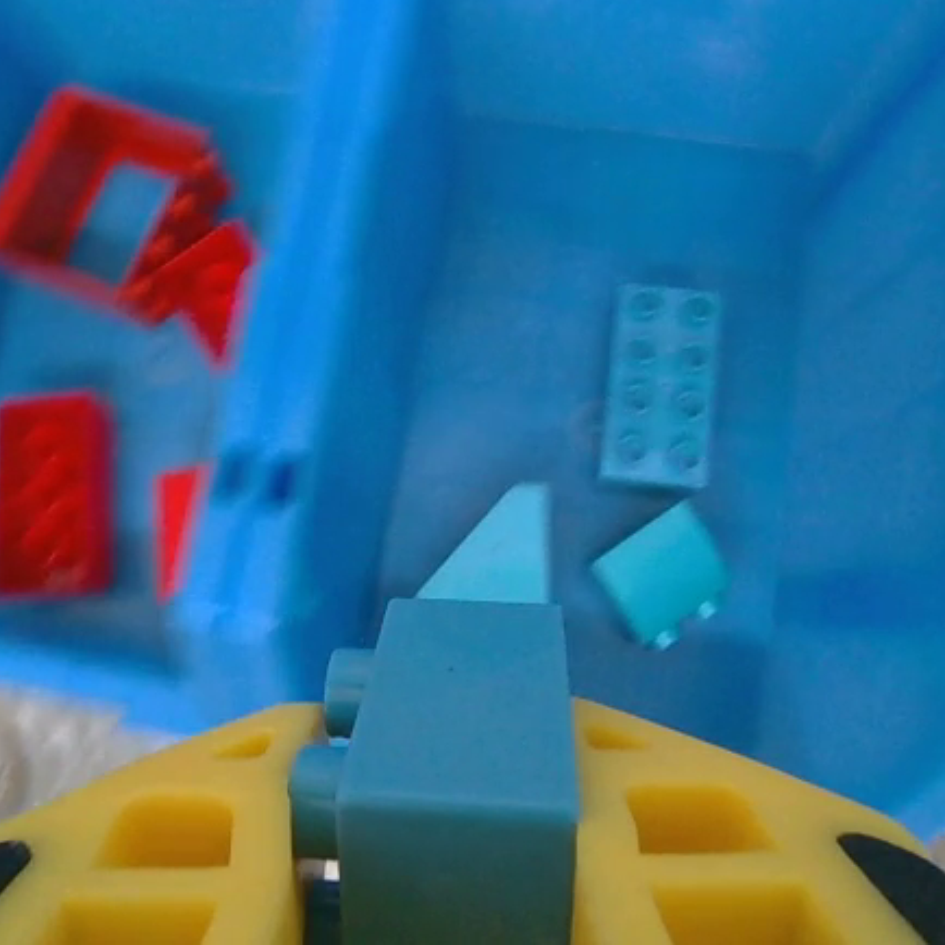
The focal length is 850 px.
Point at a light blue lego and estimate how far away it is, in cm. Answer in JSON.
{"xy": [658, 427], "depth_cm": 26.1}
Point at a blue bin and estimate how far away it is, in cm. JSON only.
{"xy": [493, 112], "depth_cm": 30.3}
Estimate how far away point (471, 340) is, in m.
0.292
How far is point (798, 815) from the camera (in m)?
0.065
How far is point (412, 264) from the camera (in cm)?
25.4
